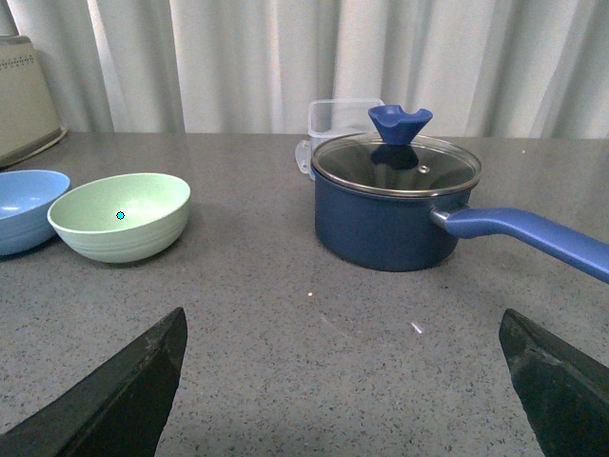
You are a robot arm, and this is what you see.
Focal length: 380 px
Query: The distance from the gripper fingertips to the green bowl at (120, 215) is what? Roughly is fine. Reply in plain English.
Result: I'd put it at 41 cm.
